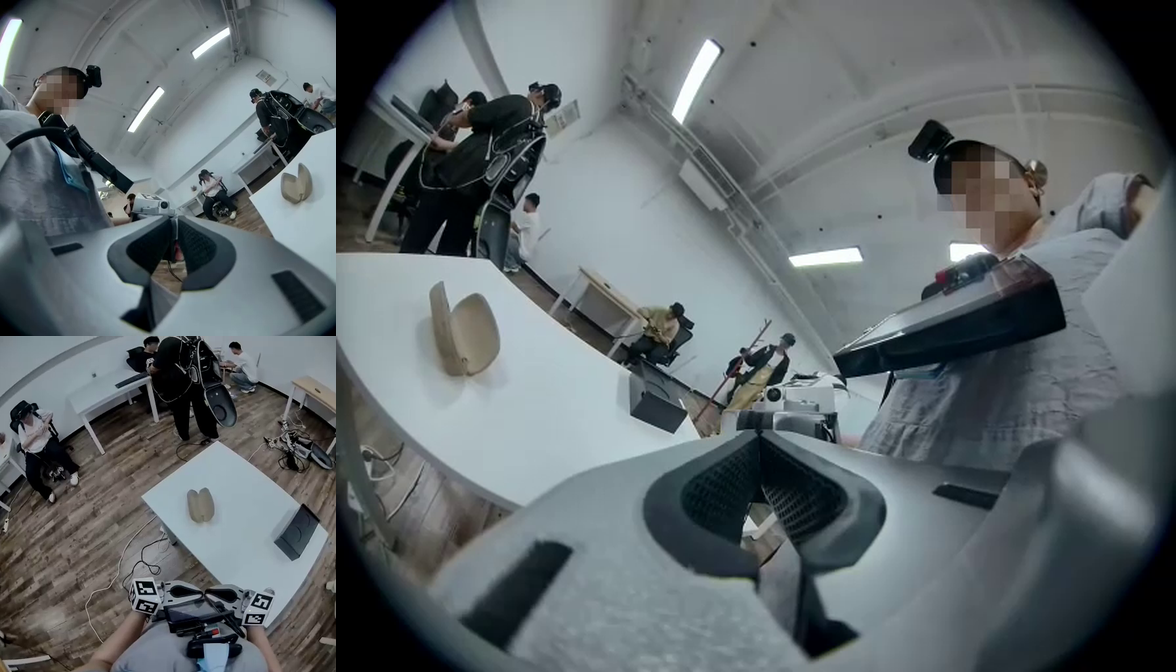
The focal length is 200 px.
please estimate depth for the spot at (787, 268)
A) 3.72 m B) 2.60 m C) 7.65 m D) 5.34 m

A

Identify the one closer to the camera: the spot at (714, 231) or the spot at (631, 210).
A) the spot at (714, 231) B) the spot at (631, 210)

B

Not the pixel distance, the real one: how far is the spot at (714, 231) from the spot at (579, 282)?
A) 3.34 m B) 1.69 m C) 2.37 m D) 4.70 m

C

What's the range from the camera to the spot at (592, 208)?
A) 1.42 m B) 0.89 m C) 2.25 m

C

